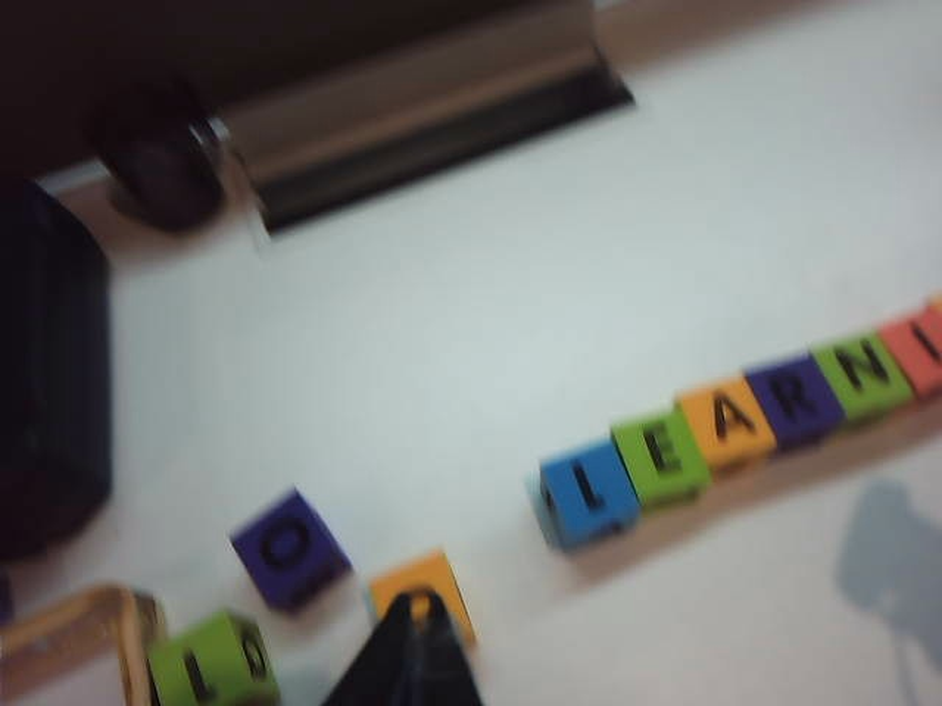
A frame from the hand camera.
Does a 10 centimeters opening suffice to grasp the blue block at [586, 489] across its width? Yes.
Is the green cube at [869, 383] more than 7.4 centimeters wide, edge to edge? No.
